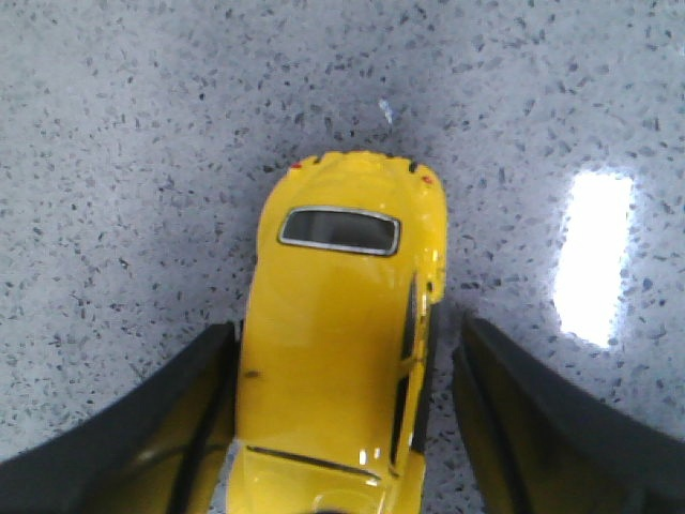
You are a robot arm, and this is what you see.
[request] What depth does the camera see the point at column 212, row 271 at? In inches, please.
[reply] 6.0 in.
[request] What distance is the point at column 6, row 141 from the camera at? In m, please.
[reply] 0.169 m, roughly.
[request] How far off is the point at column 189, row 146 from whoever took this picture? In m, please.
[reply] That's 0.155 m.
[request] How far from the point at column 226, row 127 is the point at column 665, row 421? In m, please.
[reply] ~0.138 m
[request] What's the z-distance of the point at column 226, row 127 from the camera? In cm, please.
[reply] Estimated at 15.3 cm.
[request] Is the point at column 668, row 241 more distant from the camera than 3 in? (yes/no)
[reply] yes
